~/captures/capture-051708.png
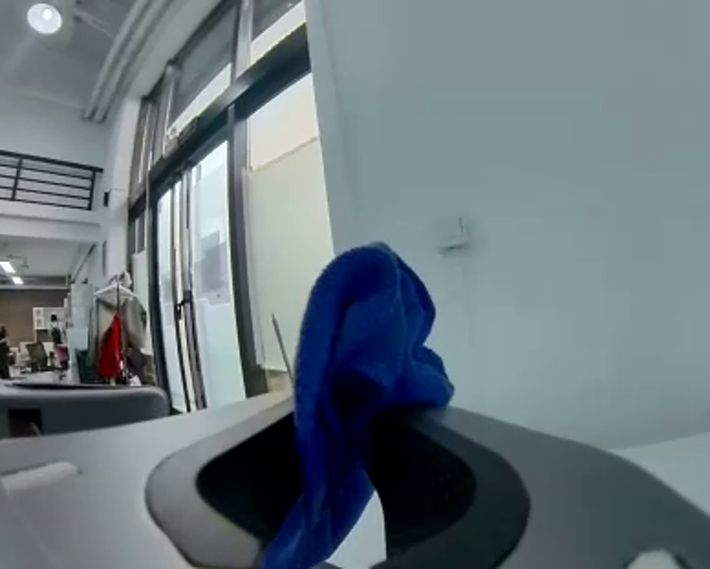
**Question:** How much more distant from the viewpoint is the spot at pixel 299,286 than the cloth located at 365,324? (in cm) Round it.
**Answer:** 137

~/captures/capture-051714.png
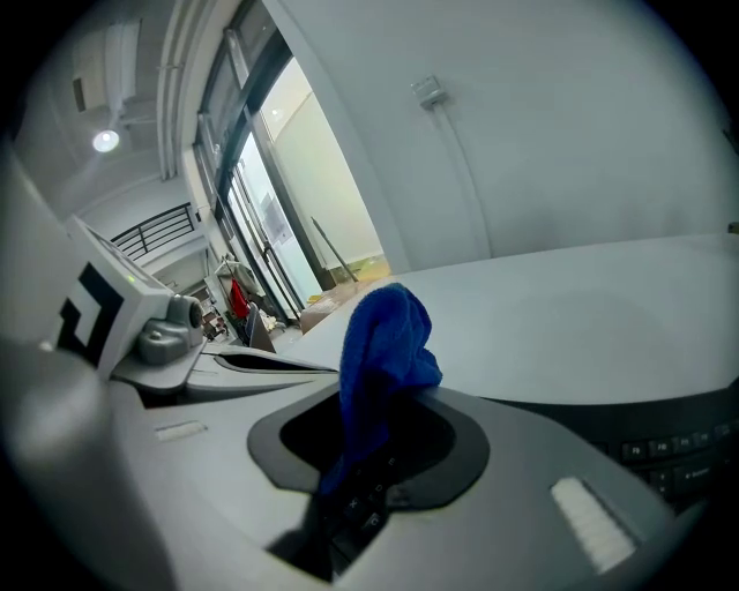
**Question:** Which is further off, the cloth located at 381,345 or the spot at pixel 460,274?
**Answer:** spot at pixel 460,274

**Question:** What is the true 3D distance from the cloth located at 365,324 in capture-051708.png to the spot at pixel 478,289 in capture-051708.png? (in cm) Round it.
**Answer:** 66

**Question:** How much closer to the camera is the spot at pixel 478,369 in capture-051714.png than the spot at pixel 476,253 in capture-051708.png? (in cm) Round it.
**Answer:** 51

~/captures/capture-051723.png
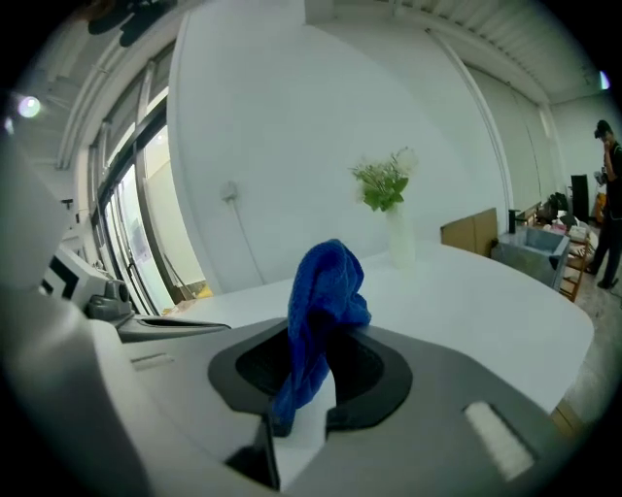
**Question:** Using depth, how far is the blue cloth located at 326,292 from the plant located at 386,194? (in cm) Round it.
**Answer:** 32

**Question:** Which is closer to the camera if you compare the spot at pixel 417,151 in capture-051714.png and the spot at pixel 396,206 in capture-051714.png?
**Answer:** spot at pixel 417,151 in capture-051714.png

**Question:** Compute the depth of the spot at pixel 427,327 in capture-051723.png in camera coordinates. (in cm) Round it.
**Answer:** 18

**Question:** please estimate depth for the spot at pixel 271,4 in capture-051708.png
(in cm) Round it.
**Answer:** 161

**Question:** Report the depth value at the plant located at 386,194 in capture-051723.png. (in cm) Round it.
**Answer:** 31

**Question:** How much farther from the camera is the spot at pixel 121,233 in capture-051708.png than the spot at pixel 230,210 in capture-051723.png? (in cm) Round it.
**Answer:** 251

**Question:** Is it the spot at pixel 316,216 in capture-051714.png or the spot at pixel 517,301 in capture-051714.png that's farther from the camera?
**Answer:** spot at pixel 316,216 in capture-051714.png

